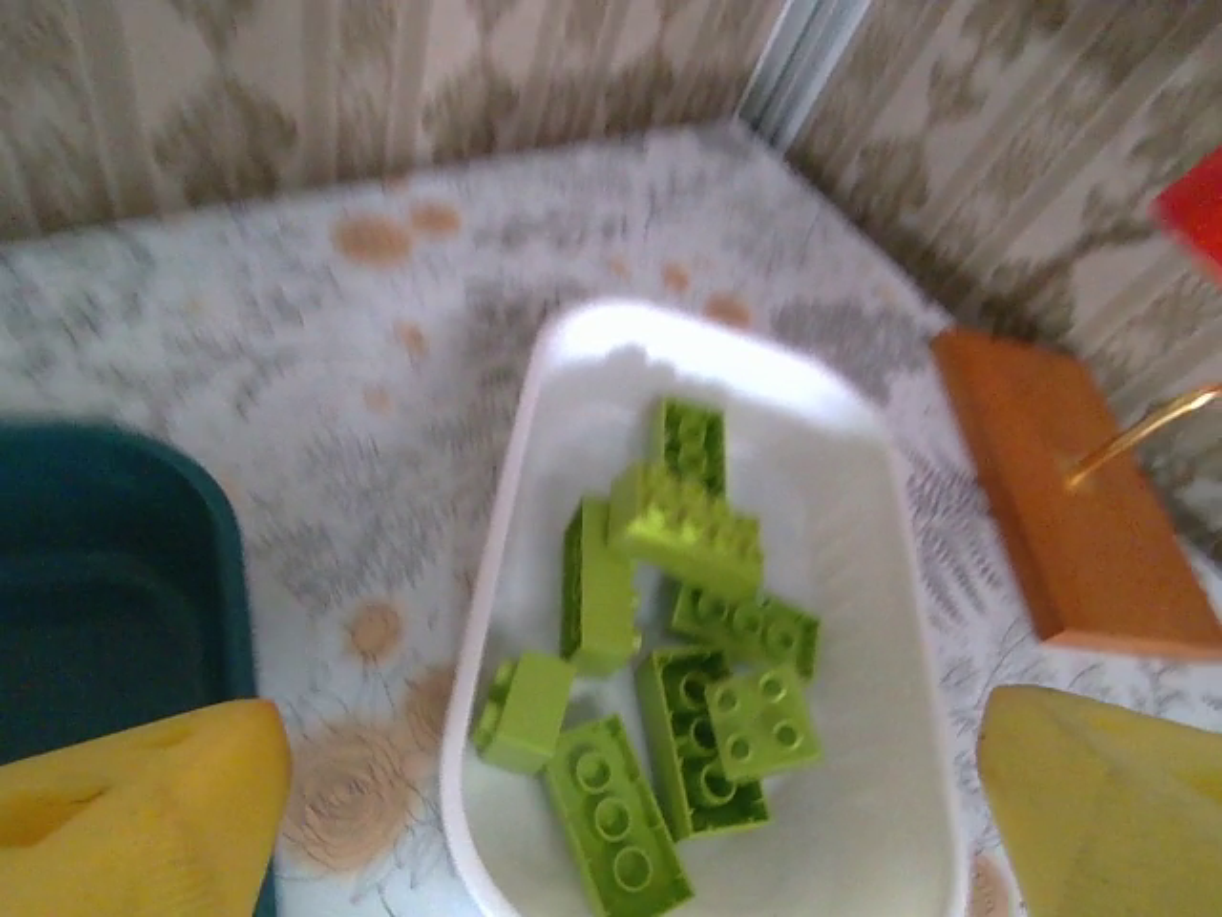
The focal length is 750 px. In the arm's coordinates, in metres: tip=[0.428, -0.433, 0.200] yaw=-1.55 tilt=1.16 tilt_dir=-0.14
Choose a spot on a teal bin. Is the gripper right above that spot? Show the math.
Teal bin: at (125, 612)
Going straight down, the gripper lands at: (475, 884)
Offset right in the image ≈ -0.116 m
Offset up in the image ≈ 0.083 m
Image right, in the arm's axes = (cos(yaw), sin(yaw)) = (cos(-1.55), sin(-1.55)) = (0.021, -1.000)
Image up, in the arm's axes = (-sin(yaw), cos(yaw)) = (1.000, 0.021)
Move = offset right × image right + offset up × image up = -0.116 × (0.021, -1.000) + 0.083 × (1.000, 0.021) = (0.081, 0.118) m
Goal = tip + move = (0.428, -0.433) + (0.081, 0.118) = (0.509, -0.315) m
Length of the move = √(0.081² + 0.118²) = 0.143 m
Lined up (within 0.02 m)? 0.143 ≥ 0.02, so no
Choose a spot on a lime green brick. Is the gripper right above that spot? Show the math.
Lime green brick: at (520, 725)
Going straight down, the gripper lands at: (475, 884)
Offset right in the image ≈ 0.014 m
Offset up in the image ≈ 0.051 m
Image right, in the arm's axes = (cos(yaw), sin(yaw)) = (cos(-1.55), sin(-1.55)) = (0.021, -1.000)
Image up, in the arm's axes = (-sin(yaw), cos(yaw)) = (1.000, 0.021)
Move = offset right × image right + offset up × image up = 0.014 × (0.021, -1.000) + 0.051 × (1.000, 0.021) = (0.051, -0.013) m
Goal = tip + move = (0.428, -0.433) + (0.051, -0.013) = (0.479, -0.446) m
Length of the move = √(0.051² + (-0.013)²) = 0.053 m
Lined up (within 0.02 m)? 0.053 ≥ 0.02, so no
